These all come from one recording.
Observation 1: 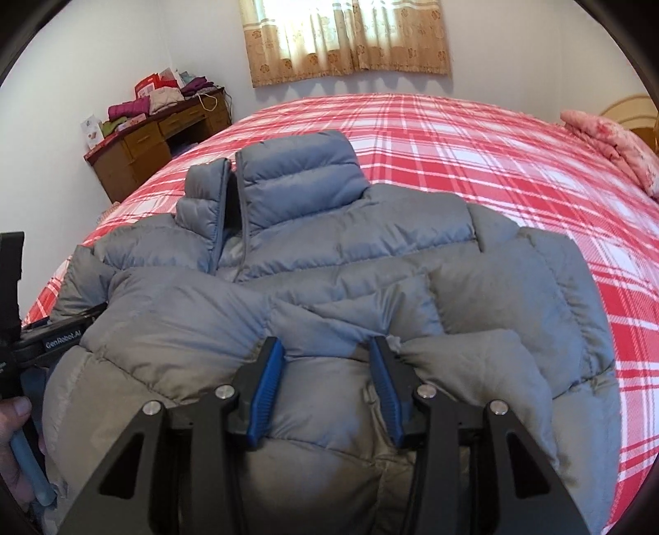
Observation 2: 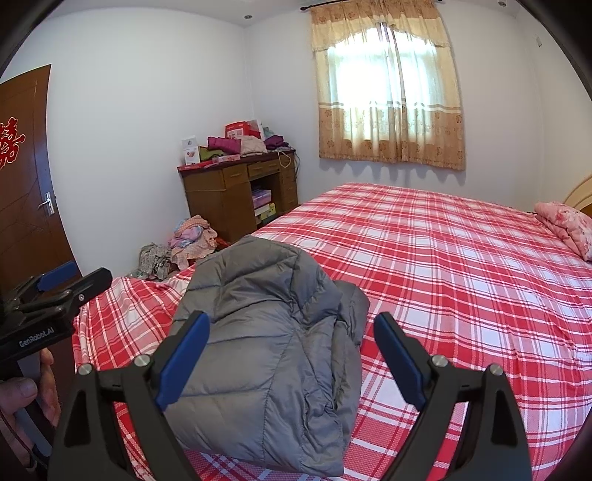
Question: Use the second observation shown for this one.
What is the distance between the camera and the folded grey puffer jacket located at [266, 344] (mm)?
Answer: I'd say 226 millimeters.

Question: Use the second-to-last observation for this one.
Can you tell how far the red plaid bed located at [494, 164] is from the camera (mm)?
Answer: About 259 millimeters from the camera.

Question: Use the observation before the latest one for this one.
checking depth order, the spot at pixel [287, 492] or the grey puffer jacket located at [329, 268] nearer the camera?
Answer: The spot at pixel [287, 492] sits closer.

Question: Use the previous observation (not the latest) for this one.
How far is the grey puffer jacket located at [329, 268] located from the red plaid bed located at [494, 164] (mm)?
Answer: About 303 millimeters, straight-line.

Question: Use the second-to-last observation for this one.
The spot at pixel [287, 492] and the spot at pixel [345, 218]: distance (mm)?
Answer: Around 159 millimeters, point to point.

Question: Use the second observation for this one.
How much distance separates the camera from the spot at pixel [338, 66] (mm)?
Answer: Around 1654 millimeters.

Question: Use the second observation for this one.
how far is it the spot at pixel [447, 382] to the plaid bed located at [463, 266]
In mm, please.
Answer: Close to 568 millimeters.

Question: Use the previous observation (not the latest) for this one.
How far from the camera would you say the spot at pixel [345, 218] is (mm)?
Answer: Around 169 millimeters.

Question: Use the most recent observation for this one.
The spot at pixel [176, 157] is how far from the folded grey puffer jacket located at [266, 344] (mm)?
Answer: Best guess: 2082 millimeters.

